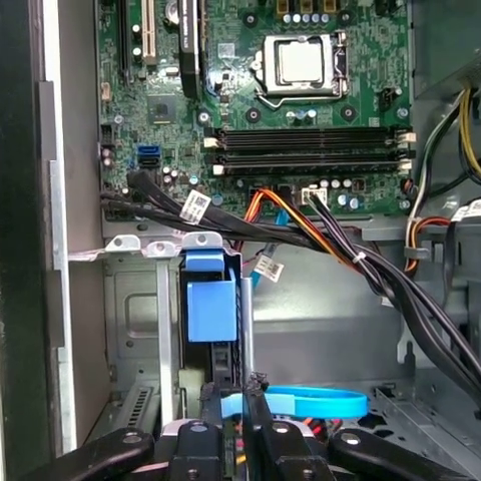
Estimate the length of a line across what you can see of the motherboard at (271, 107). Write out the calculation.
Physical size: about 24.5 cm
Opposite edges: (99, 107), (409, 107)
Apparent size = 409 - 99 = 310 px
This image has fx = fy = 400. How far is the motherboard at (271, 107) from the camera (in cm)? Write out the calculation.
Distance from the camera = focal length * physical size / apparent size = 400 * 24.5 / 310 = 31.6 cm
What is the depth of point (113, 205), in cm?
27.2
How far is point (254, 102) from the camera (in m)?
0.310
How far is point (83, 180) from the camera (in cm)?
26.1
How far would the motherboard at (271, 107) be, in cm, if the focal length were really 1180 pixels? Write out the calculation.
Distance from the camera = focal length * physical size / apparent size = 1180 * 24.5 / 310 = 93.3 cm
